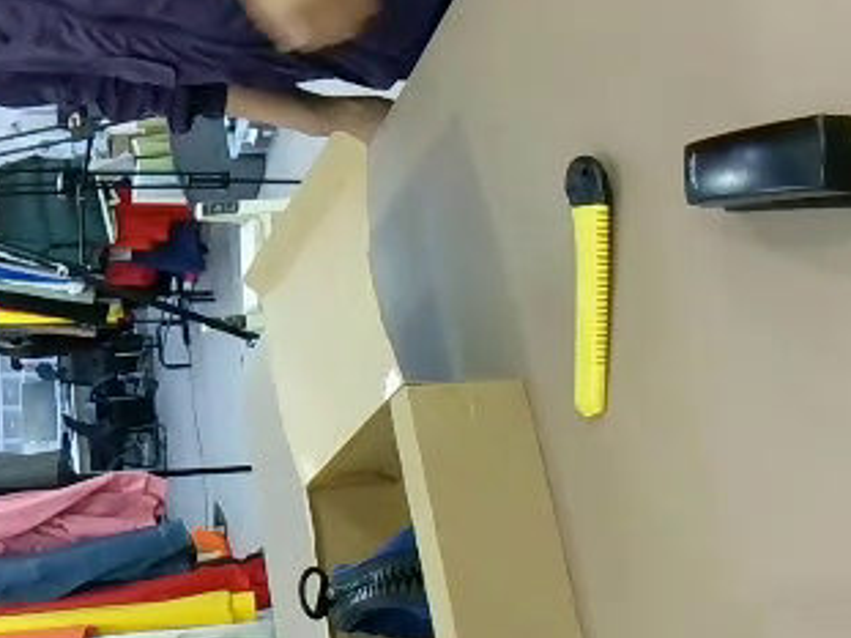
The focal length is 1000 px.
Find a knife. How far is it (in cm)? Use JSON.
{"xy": [586, 288], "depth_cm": 53.3}
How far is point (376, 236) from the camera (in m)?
0.853
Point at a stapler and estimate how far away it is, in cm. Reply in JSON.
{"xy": [803, 160], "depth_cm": 32.0}
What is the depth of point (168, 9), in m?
0.707
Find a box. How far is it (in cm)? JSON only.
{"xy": [480, 521], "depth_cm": 58.7}
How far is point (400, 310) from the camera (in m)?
0.819
